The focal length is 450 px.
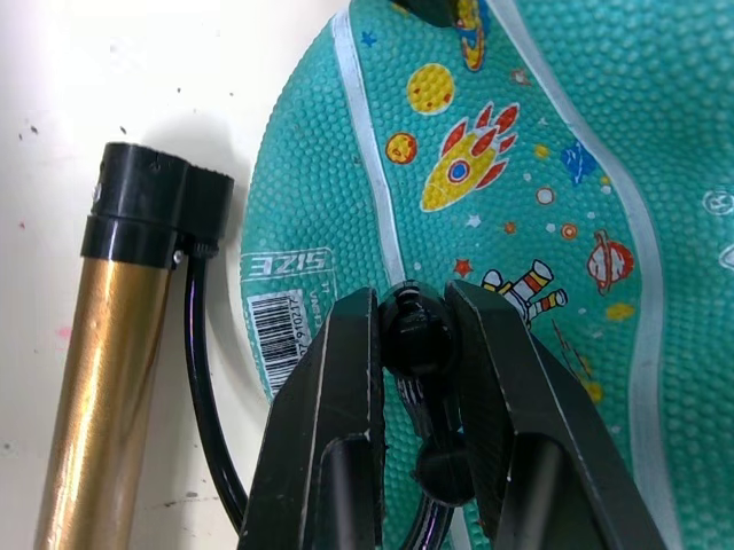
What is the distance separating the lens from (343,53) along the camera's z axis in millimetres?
115

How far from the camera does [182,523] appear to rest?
179 mm

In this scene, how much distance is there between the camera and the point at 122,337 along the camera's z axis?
0.15 metres

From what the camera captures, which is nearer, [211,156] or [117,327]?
[117,327]

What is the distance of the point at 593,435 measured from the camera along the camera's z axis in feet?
0.20

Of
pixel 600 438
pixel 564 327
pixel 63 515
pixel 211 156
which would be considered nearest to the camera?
pixel 600 438

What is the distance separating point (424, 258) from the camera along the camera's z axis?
12.6 centimetres

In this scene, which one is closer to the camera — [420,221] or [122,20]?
[420,221]

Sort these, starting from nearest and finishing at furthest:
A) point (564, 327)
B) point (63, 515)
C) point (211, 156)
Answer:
1. point (564, 327)
2. point (63, 515)
3. point (211, 156)

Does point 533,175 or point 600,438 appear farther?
point 533,175

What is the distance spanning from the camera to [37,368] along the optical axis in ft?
0.53

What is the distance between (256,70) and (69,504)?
0.17 meters

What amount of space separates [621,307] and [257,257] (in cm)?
9.1

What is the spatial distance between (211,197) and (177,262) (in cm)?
2.7

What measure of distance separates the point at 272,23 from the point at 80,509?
19.3cm

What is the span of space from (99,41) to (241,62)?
5.2 cm

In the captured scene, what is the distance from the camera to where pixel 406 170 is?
12.2cm

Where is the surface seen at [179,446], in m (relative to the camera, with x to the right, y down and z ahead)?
(-0.075, 0.071, 0.178)

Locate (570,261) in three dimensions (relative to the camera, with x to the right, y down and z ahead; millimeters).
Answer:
(53, -2, 114)

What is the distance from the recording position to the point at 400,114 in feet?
0.39

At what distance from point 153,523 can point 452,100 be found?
7.52 inches

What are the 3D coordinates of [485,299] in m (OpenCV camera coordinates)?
(0.024, 0.006, 0.092)

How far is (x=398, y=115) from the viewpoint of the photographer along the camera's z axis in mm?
119
